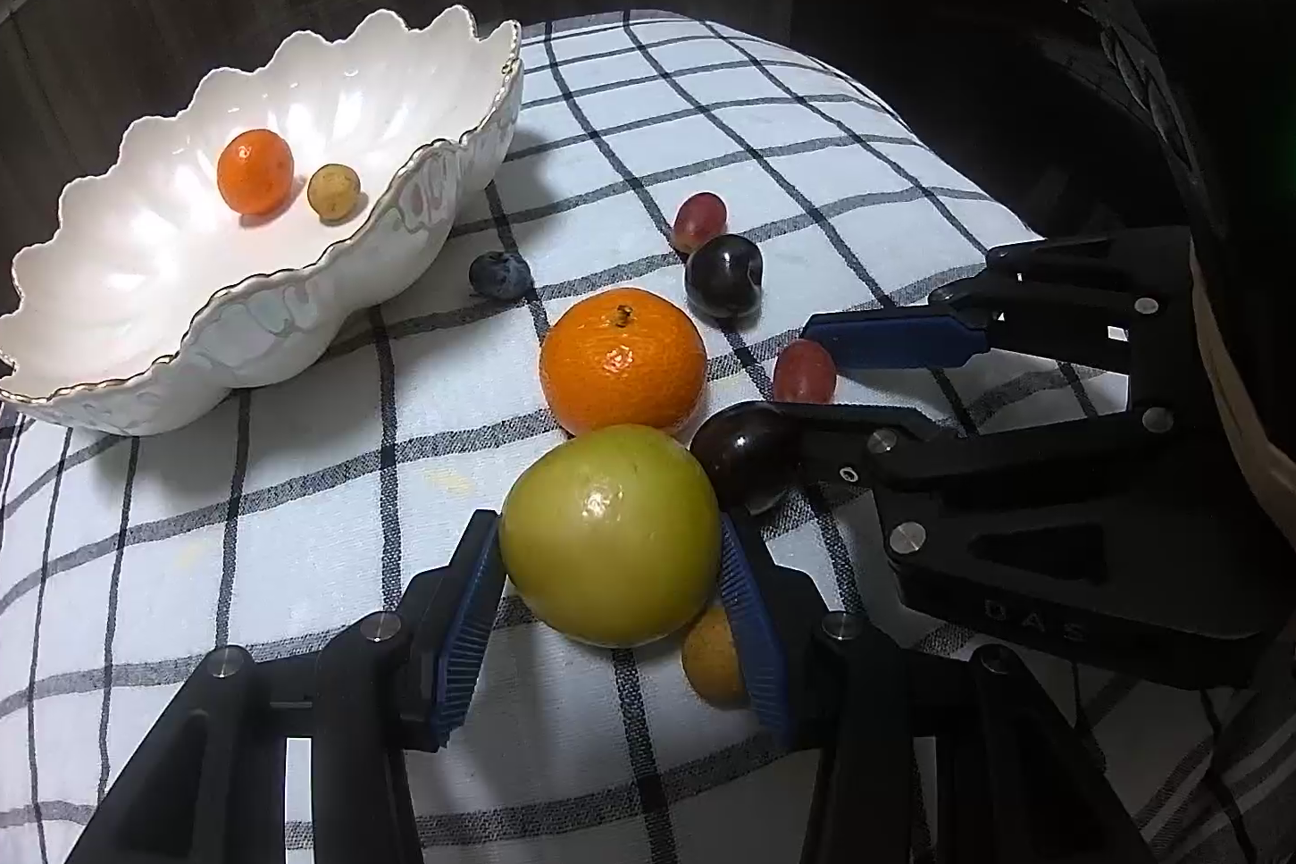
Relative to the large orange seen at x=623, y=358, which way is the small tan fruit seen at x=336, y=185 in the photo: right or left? left
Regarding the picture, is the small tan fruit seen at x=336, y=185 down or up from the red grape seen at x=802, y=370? up
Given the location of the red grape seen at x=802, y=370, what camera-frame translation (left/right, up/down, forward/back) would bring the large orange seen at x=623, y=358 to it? right by 5.2 cm, down by 0.2 cm and forward by 1.6 cm
